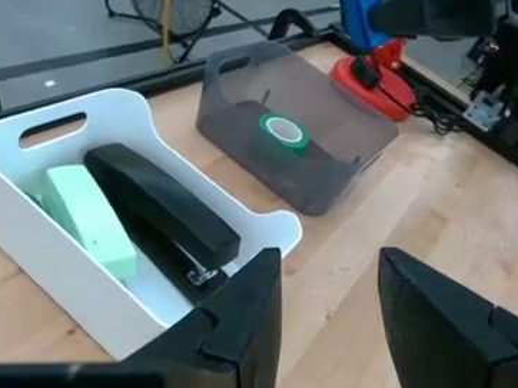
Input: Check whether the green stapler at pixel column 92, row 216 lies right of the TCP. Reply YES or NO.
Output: NO.
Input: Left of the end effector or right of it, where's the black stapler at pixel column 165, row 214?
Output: Left.
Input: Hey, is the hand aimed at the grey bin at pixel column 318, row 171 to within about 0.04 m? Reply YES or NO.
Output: NO.
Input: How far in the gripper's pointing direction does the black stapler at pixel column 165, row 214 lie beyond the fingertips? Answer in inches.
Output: 8.3 in.
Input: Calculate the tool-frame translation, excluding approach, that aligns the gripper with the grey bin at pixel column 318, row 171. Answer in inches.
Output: 0.8 in right and 3.4 in down.
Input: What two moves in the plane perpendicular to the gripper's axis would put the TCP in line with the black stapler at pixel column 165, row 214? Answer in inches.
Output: 3.8 in left and 3.2 in down.
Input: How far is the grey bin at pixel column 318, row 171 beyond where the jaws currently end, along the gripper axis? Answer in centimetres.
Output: 32.5 cm.
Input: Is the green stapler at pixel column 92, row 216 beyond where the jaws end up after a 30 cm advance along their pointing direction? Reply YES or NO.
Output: NO.
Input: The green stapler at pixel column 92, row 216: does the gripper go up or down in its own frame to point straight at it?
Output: Down.
